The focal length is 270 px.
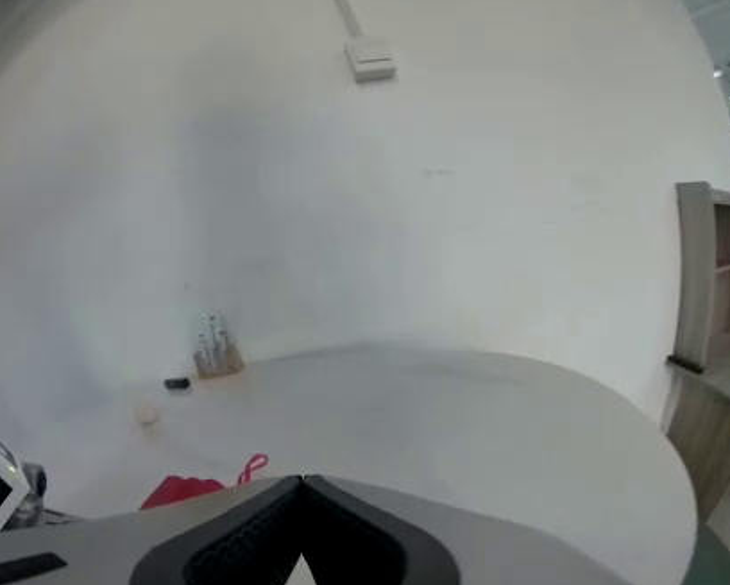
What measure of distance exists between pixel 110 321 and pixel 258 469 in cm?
59.8

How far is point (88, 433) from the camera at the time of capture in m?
0.323

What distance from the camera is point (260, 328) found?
54.5cm

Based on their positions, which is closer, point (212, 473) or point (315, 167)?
point (212, 473)

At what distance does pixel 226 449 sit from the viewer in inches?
10.99

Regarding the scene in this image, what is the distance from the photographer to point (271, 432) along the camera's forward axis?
0.311 metres

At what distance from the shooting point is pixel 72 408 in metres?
0.485

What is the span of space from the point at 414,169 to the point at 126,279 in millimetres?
692

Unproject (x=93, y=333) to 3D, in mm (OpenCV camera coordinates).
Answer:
(-706, 80, 491)

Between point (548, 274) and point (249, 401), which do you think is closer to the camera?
point (249, 401)

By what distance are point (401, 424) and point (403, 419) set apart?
0.39 inches

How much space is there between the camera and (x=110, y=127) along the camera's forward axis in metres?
0.444

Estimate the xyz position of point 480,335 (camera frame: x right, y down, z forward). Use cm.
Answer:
(25.7, 8.9, 58.8)

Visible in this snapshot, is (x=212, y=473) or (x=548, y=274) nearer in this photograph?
(x=212, y=473)

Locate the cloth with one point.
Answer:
[190, 491]

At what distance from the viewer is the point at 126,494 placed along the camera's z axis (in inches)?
7.55

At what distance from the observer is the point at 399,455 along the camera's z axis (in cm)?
25.0

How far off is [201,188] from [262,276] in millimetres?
234
